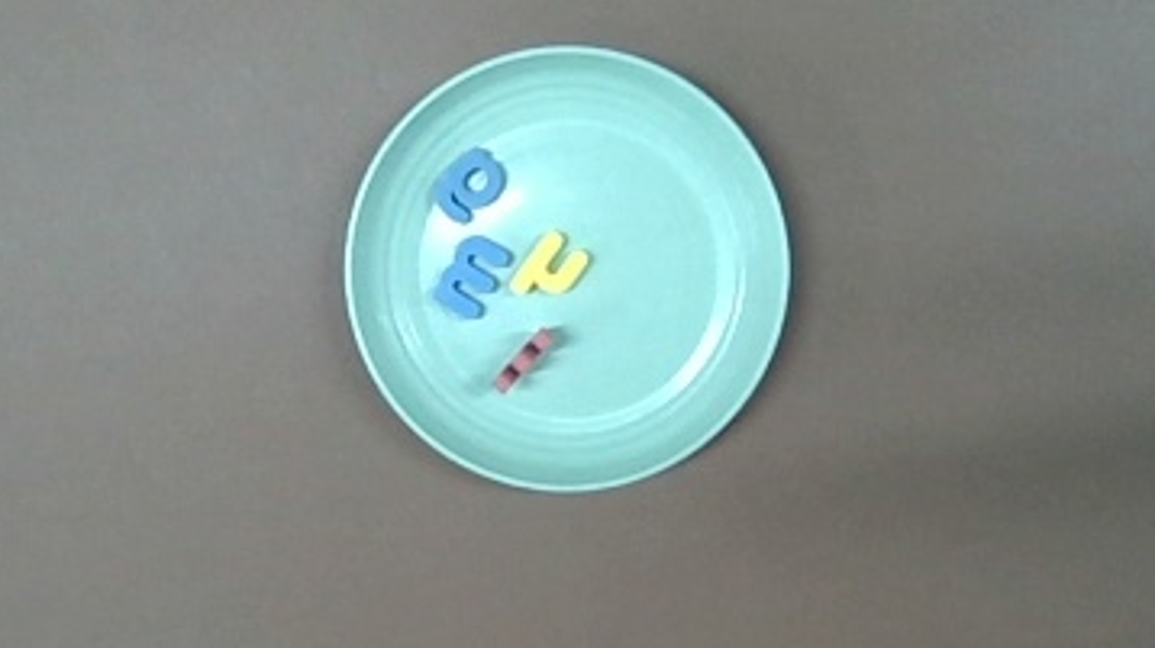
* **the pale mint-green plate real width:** 19.9 centimetres
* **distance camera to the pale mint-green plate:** 57.1 centimetres
